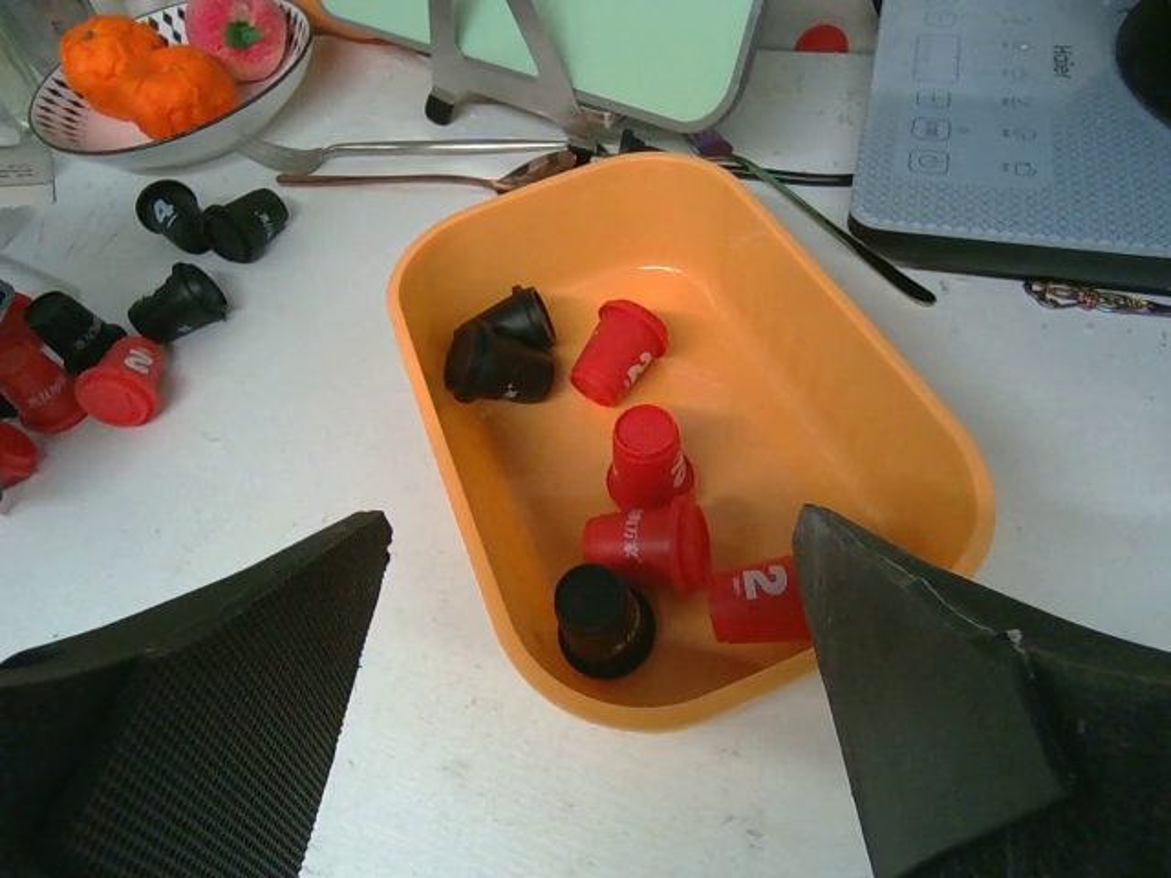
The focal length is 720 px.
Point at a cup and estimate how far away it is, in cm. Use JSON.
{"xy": [628, 339], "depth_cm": 32.0}
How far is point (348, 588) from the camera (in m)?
0.130
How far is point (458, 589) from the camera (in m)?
0.295
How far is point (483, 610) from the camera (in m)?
0.289
